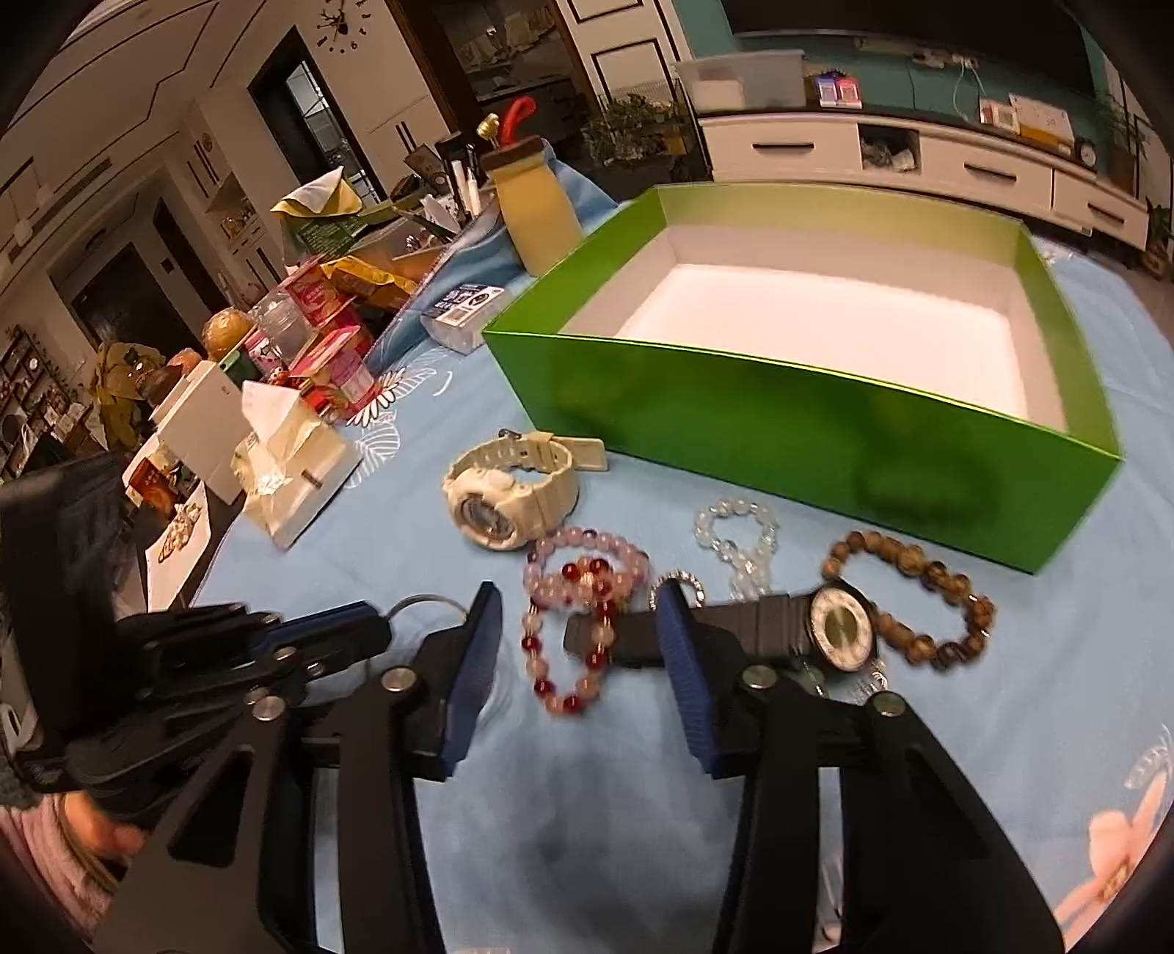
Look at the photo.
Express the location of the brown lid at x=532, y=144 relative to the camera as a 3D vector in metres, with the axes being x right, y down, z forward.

(-0.044, -0.308, 0.333)

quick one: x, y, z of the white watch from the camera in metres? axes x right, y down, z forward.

(-0.035, 0.015, 0.193)

